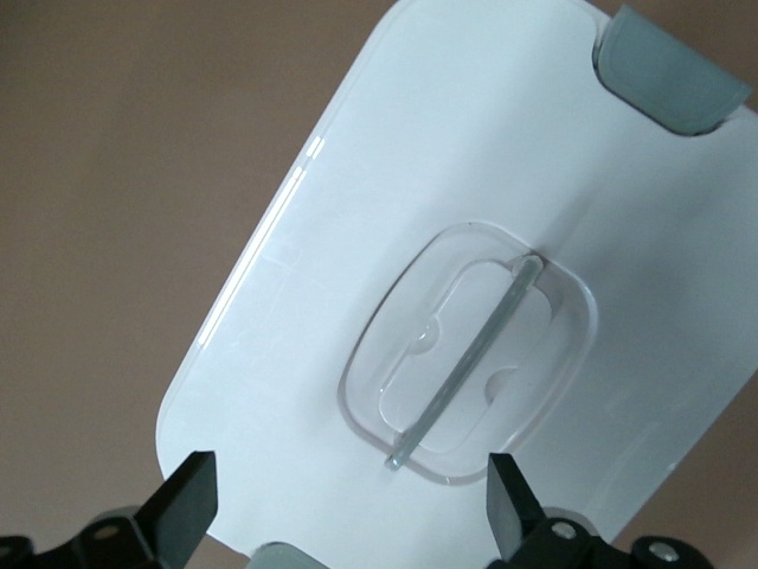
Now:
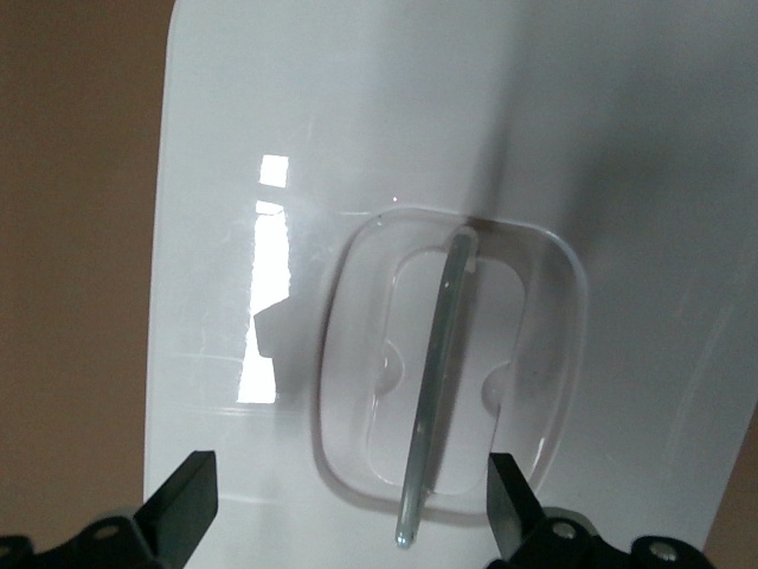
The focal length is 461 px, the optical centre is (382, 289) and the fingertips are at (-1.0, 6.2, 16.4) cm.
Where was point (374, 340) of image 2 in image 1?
[424, 312]
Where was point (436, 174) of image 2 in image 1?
[524, 212]
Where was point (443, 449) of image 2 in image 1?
[439, 415]
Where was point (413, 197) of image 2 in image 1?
[500, 220]
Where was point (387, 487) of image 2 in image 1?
[384, 428]
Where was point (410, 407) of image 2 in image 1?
[432, 373]
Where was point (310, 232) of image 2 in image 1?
[415, 213]
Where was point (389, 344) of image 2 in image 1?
[435, 318]
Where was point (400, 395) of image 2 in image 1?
[428, 360]
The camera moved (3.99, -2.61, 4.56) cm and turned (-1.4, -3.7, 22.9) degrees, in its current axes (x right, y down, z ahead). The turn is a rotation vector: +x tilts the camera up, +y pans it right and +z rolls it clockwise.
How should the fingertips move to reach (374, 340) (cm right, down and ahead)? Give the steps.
In image 1: (424, 312)
Lens distortion: small
Corrected for the turn = (424, 312) rotated by (1.4, 3.7, -22.9) degrees = (457, 277)
Shift in x = 457 - 374 = 83 px
Pixels from centre = 457 - 382 = 75 px
Depth = (focal length * move right - pixels from centre * move ahead) / shift = (461 * 3.99 - 75 * 4.56) / 83 = (1839.39 - 342) / 83 = 1497.39 / 83 = 18.0 cm
Right of the camera = (x - centre x) * depth / focal length = (374 - 382) * 18.0 / 461 = -0.3 cm
Down from the camera = (y - centre y) * depth / focal length = (340 - 289) * 18.0 / 461 = 2.0 cm
From the fingertips = (right, down, depth) - fingertips = (-0.3, 2.0, 18.0) - (-1.0, 6.2, 16.4) = (0.7, -4.2, 1.6) cm
Would the fingertips close on that exact spot? no
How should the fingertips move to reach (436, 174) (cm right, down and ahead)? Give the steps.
In image 1: (524, 212)
Lens distortion: small
Corrected for the turn = (524, 212) rotated by (1.4, 3.7, -22.9) degrees = (513, 142)
Shift in x = 513 - 436 = 77 px
Pixels from centre = 513 - 382 = 131 px
Depth = (focal length * move right - pixels from centre * move ahead) / shift = (461 * 3.99 - 131 * 4.56) / 77 = (1839.39 - 597.36) / 77 = 1242.03 / 77 = 16.1 cm
Right of the camera = (x - centre x) * depth / focal length = (436 - 382) * 16.1 / 461 = 1.9 cm
Down from the camera = (y - centre y) * depth / focal length = (174 - 289) * 16.1 / 461 = -4.0 cm
From the fingertips = (right, down, depth) - fingertips = (1.9, -4.0, 16.1) - (-1.0, 6.2, 16.4) = (2.9, -10.2, -0.3) cm
Would the fingertips close on that exact spot? no
